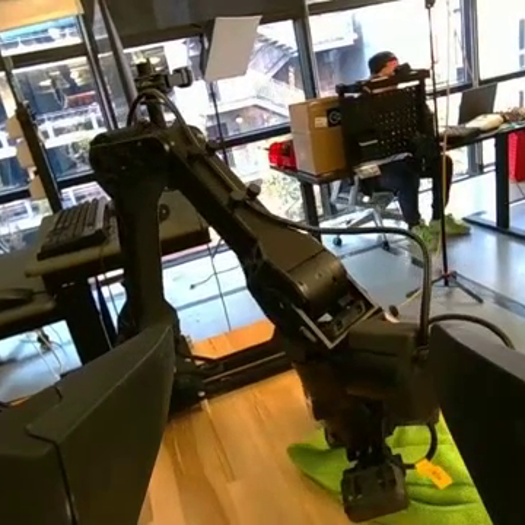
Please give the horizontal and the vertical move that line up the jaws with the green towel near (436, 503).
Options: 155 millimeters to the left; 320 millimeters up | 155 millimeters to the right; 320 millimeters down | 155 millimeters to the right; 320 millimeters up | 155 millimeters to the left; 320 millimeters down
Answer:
155 millimeters to the right; 320 millimeters down
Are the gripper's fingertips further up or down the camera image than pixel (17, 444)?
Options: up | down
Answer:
up
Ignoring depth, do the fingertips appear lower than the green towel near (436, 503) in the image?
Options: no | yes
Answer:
no
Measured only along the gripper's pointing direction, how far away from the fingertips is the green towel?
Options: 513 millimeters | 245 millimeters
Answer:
245 millimeters
